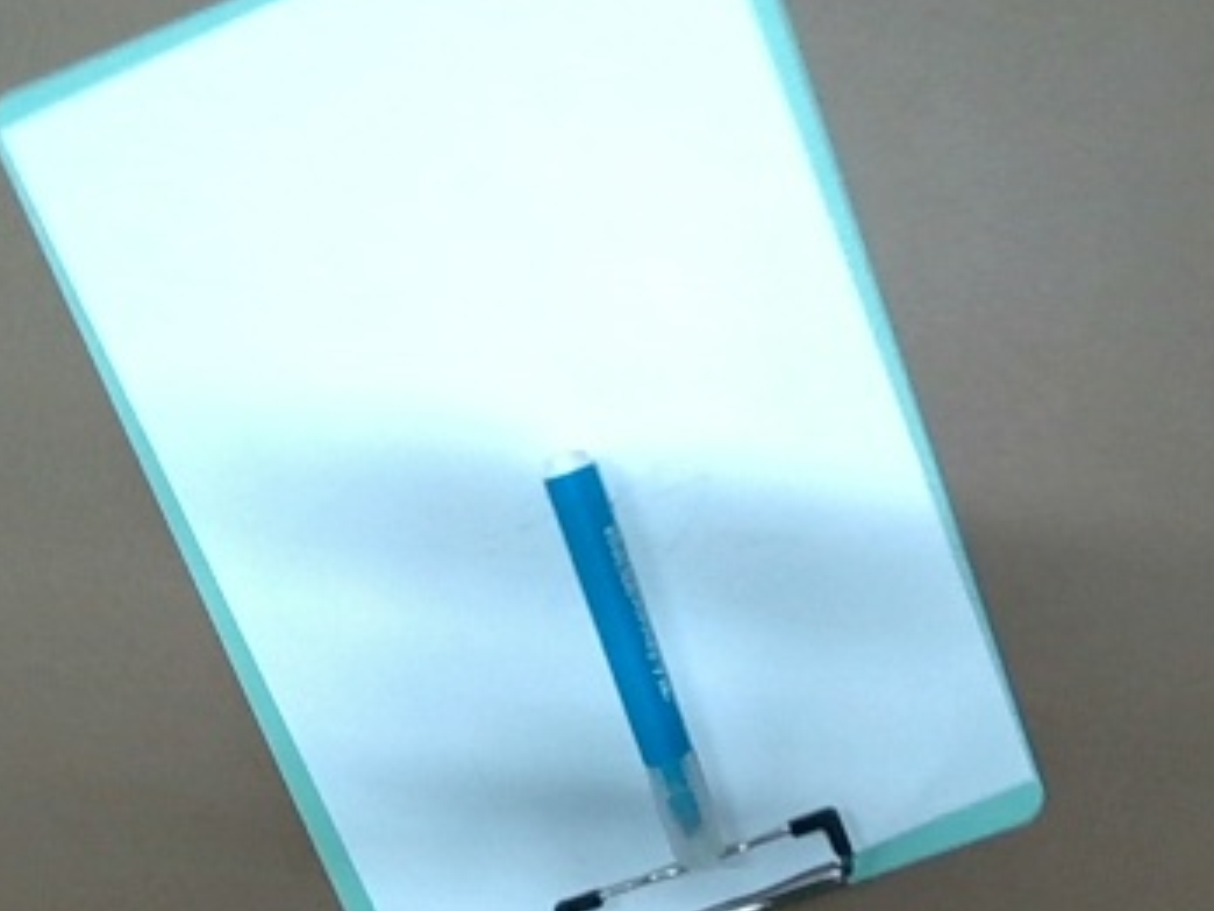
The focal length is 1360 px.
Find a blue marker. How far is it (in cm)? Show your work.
Location: (577, 483)
Opposite edges: (565, 459), (706, 864)
Size in pixels = √((706 - 565)² + (864 - 459)²) = 429 px
Real size ≈ 13.4 cm
Depth = focal length · real size / size in pixels = 1360 · 13.4 / 429 = 42.5 cm
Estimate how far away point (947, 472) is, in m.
0.404
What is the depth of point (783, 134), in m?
0.382
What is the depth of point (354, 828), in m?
0.430
